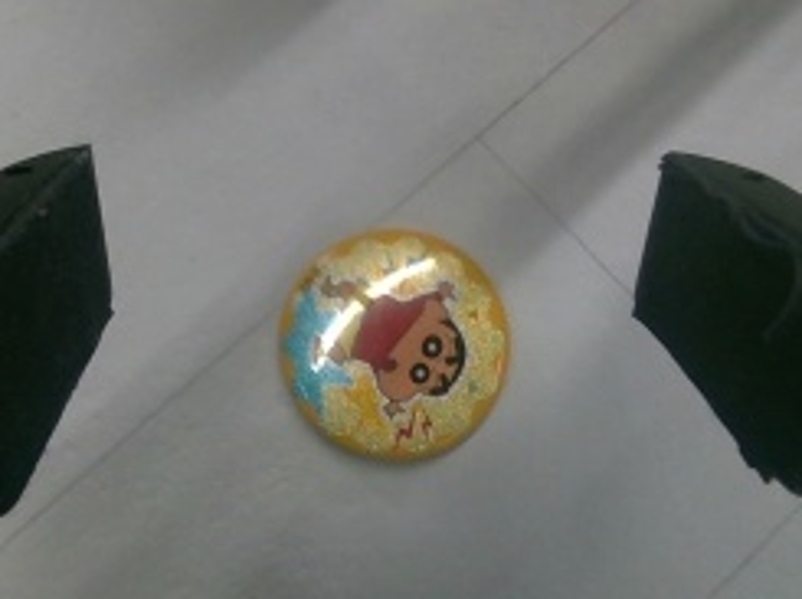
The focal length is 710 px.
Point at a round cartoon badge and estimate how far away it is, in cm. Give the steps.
Location: (391, 322)
Opposite edges: (396, 230), (396, 459)
Span in the image = 459 − 230 = 229 px
Physical span ≈ 4.4 cm
Depth = focal length × physical span / span in the image = 710 × 4.4 / 229 = 13.6 cm
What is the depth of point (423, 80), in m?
0.151
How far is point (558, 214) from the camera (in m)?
0.144
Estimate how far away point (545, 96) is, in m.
0.150
